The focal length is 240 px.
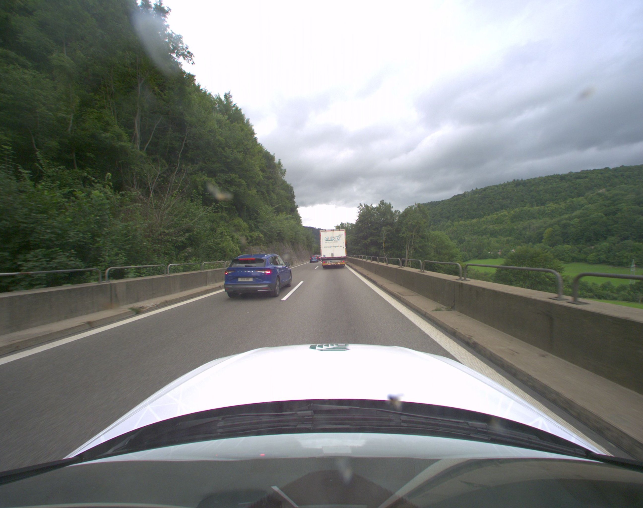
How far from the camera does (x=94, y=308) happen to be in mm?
6049

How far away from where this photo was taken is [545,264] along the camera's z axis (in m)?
64.4

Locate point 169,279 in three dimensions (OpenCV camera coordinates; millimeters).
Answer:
(-5804, 992, 8908)

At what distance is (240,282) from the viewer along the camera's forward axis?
23.6 ft

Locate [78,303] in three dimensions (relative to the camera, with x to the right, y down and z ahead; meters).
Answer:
(-5.86, 1.20, 5.70)

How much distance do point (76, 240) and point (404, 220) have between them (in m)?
75.2

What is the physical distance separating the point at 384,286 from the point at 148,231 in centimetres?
1333

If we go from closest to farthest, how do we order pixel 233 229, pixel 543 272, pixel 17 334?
pixel 17 334, pixel 233 229, pixel 543 272

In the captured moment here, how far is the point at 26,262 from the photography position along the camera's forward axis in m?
7.98

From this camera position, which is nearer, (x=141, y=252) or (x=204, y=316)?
(x=204, y=316)

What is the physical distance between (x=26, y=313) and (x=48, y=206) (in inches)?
260

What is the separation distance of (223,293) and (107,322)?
102 inches

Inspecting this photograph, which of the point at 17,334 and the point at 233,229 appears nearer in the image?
the point at 17,334

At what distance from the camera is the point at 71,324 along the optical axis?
5026 mm

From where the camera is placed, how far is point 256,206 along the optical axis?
30.2 meters

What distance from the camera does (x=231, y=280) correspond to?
7.14 metres

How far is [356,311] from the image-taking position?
6.30 meters

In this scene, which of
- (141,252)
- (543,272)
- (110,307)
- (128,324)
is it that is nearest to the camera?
(128,324)

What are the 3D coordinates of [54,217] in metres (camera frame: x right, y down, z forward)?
(-9.87, -1.26, 8.74)

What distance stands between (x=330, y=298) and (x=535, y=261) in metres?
74.4

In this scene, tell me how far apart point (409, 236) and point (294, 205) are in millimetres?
35058

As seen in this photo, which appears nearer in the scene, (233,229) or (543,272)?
(233,229)

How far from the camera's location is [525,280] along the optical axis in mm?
63579
